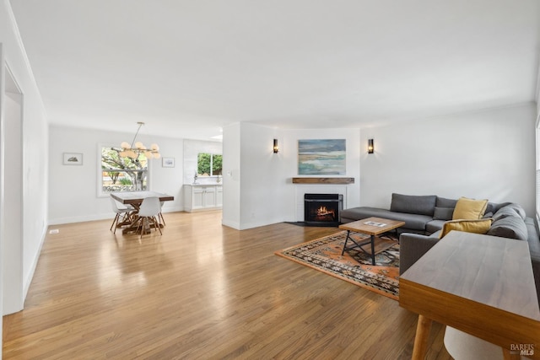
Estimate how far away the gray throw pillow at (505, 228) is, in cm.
208.9
